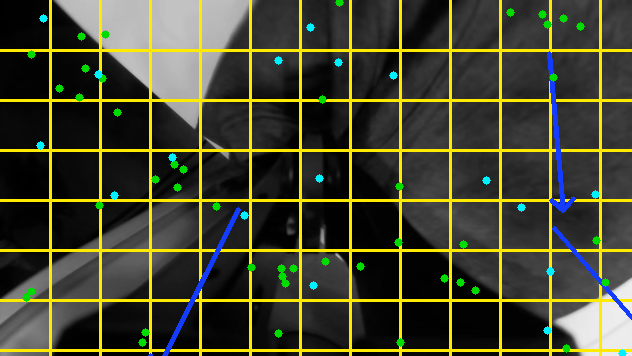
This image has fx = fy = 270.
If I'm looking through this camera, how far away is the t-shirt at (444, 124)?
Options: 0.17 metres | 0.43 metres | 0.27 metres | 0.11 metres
0.11 metres
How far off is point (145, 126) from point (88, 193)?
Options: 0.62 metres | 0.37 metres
0.62 metres
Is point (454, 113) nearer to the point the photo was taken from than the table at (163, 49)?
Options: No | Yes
Yes
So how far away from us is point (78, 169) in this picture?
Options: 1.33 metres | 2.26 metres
1.33 metres
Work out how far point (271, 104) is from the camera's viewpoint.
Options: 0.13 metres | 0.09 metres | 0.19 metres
0.13 metres
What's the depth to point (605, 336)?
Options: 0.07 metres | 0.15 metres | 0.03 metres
0.15 metres
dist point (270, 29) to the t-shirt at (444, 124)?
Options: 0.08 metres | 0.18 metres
0.08 metres
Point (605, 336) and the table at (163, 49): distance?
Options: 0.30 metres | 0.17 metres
0.30 metres
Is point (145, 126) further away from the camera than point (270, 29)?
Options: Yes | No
Yes
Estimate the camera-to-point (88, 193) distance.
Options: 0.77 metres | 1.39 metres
1.39 metres
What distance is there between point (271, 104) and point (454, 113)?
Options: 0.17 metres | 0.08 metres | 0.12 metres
0.08 metres
